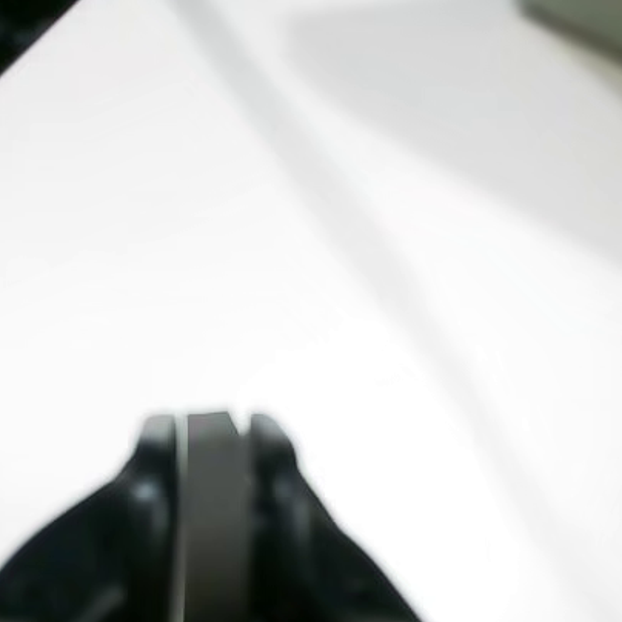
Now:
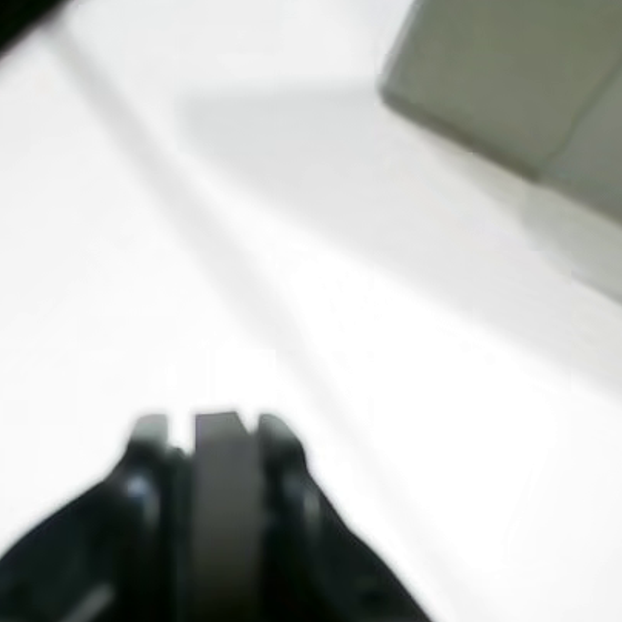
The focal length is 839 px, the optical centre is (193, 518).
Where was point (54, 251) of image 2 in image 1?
[145, 188]
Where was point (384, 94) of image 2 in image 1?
[520, 3]
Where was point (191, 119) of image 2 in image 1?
[300, 35]
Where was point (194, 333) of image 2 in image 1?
[296, 281]
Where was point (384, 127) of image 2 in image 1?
[518, 38]
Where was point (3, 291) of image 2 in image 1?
[90, 233]
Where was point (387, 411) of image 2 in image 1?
[509, 373]
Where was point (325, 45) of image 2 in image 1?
out of view
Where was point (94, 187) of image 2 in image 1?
[191, 114]
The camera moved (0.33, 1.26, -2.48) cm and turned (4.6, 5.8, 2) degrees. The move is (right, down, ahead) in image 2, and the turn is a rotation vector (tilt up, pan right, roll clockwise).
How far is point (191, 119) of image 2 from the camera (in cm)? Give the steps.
Match in image 1: (300, 35)
Lens distortion: small
Corrected for the turn = (300, 35) rotated by (-4.6, -5.8, -2) degrees = (197, 122)
Parallax in x = 197 - 191 = 6 px, too small to triangulate
Depth by eye ≈ 43.1 cm
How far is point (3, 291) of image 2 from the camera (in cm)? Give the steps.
Match in image 1: (90, 233)
Lens distortion: small
Corrected for the turn = (90, 233) rotated by (-4.6, -5.8, -2) degrees = (-3, 307)
Parallax in y = 307 - 291 = 16 px
Pixels from centre = 307 - 518 = -211 px
Depth = (focal length · move down - pixels from centre · move ahead) / parallax = (839 · 1.26 - (-211) · (-2.48)) / 16 = (1057.14 - 523.28) / 16 = 533.86 / 16 = 33.4 cm
